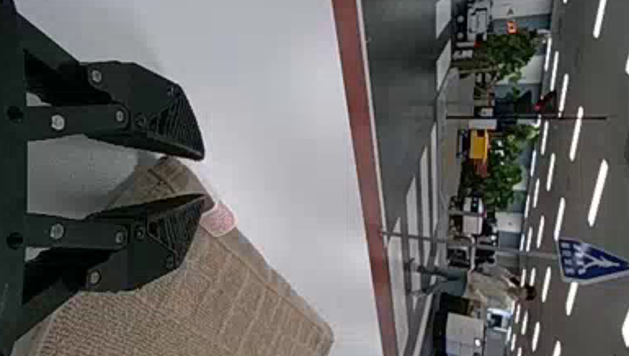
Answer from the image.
Q: I'd like the distance from the camera to point (x=441, y=208). Round it.
A: 7.4m
Q: In this picture, how far from the camera is point (x=459, y=327)? Round it.
A: 7.6m
Q: Estimate how far from the lens point (x=621, y=214) is. Round it.
A: 4.7m
Q: I want to know how far point (x=399, y=325) is from the camera. Round it.
A: 4.8m
Q: In this image, which is closer: point (x=213, y=239) or point (x=526, y=49)?
A: point (x=213, y=239)
Q: I'd like to know the distance between point (x=162, y=56) and point (x=399, y=325). Round it.
A: 5.2m
Q: What's the z-distance of point (x=162, y=56) from the camera? Round it.
A: 0.2m
